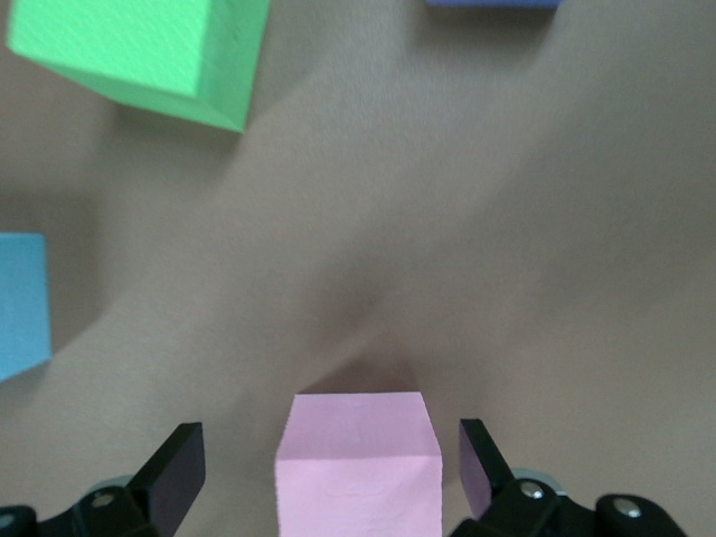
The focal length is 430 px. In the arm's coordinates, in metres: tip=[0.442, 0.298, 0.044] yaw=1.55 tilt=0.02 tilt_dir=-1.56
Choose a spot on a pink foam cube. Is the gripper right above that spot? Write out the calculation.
Pink foam cube: pixel (357, 465)
Spot straight below the gripper: (340, 380)
Error right in the picture ≈ 0.010 m
Error up in the picture ≈ -0.012 m
Picture right, in the arm's axes = (cos(yaw), sin(yaw)) = (cos(1.55), sin(1.55)) = (0.021, 1.000)
Picture up, in the arm's axes = (-sin(yaw), cos(yaw)) = (-1.000, 0.021)
Move = error right * picture right + error up * picture up = 0.010 * (0.021, 1.000) + (-0.012) * (-1.000, 0.021) = (0.012, 0.010) m
New position = tip + move = (0.442, 0.298) + (0.012, 0.010) = (0.454, 0.308) m
Length of the move = sqrt(0.012^2 + 0.010^2) = 0.016 m
Lined up (within 0.02 m)? 0.016 < 0.02, so yes
